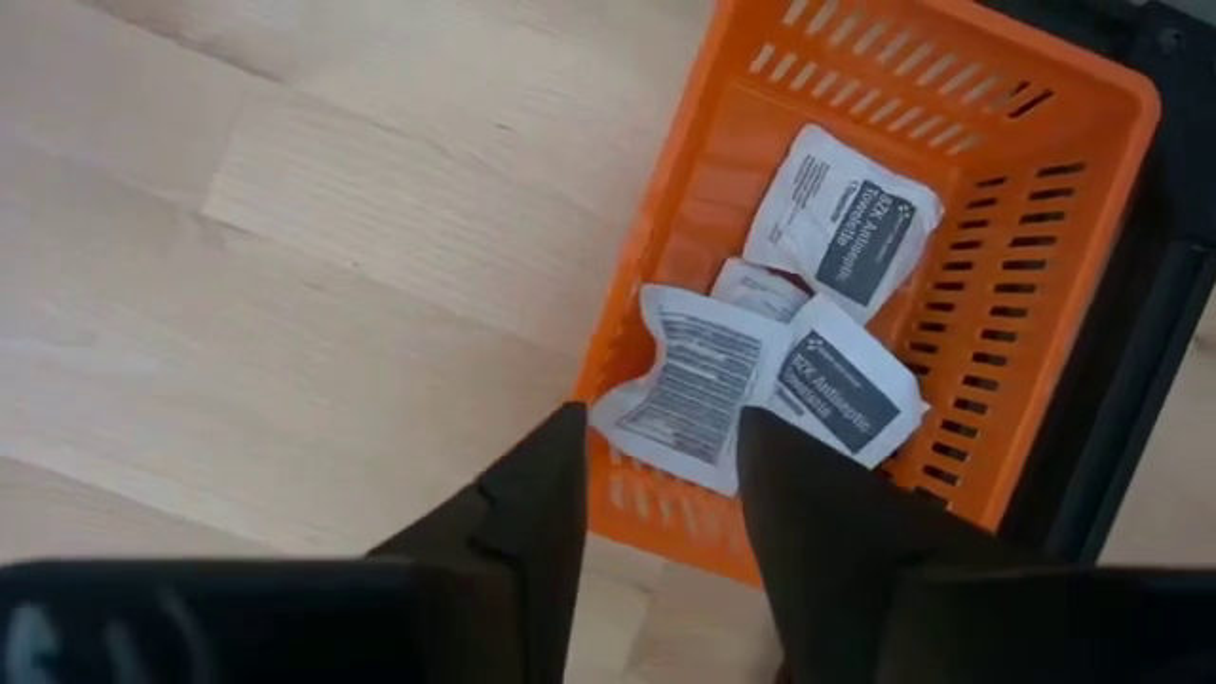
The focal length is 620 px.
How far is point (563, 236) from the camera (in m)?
0.20
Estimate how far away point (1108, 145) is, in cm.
15.5
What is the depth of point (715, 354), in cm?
18.3
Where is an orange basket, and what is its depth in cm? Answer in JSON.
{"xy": [994, 113], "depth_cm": 17.4}
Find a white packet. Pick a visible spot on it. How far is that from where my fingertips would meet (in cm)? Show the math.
Where the fingertips would meet: pixel (669, 447), depth ≈ 10.9 cm
White packet: pixel (846, 219), depth ≈ 19.5 cm
Ahead = object depth - fingertip depth = 19.5 - 10.9 = 8.6 cm
Right of the fingertips ≈ 6.4 cm
Down from the fingertips ≈ -5.7 cm
Distance = √(ahead² + right² + down²) = √(8.6² + 6.4² + (-5.7)²) = 12.1 cm
